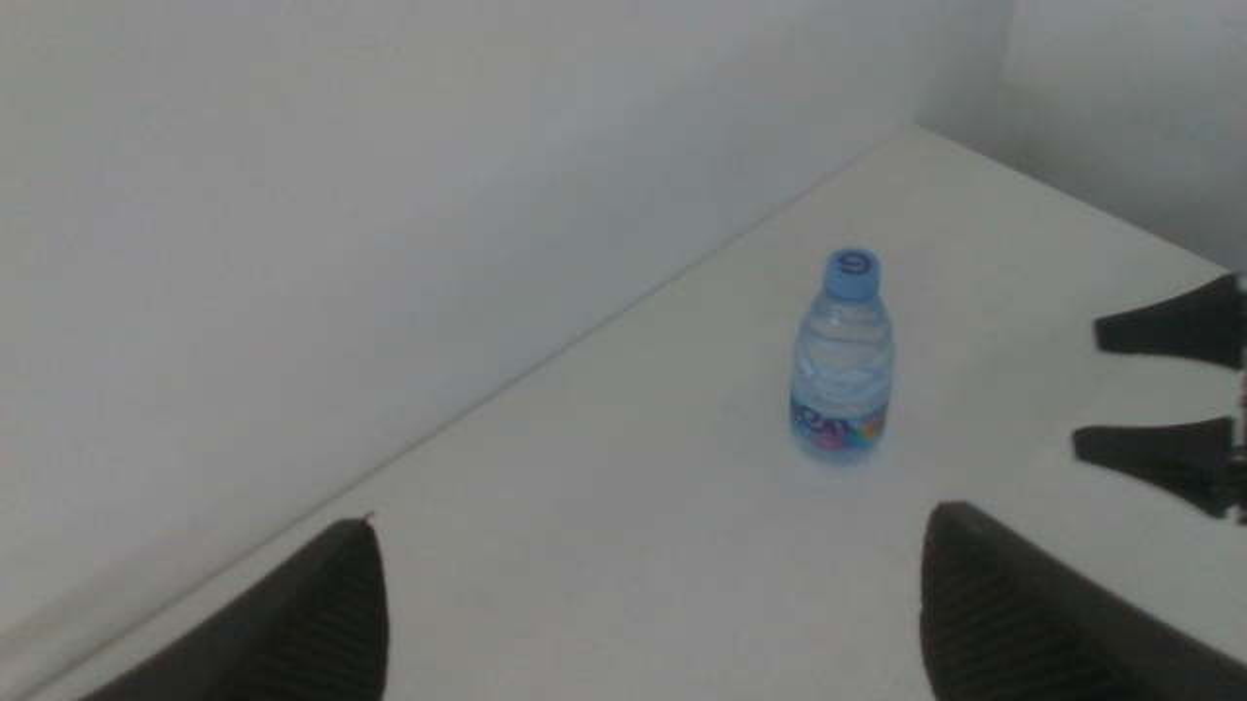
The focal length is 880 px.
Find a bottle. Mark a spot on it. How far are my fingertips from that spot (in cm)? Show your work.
Where the fingertips would meet: pixel (652, 581), depth ≈ 11.9 cm
Bottle: pixel (840, 380), depth ≈ 54.9 cm
Forward = object depth - fingertip depth = 54.9 - 11.9 = 43.0 cm
Right of the fingertips ≈ 13.1 cm
Down from the fingertips ≈ -1.3 cm
Distance = √(forward² + right² + down²) = √(43.0² + 13.1² + (-1.3)²) = 45.0 cm
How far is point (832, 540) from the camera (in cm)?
59.4
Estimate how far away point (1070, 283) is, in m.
0.71
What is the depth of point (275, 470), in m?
0.62
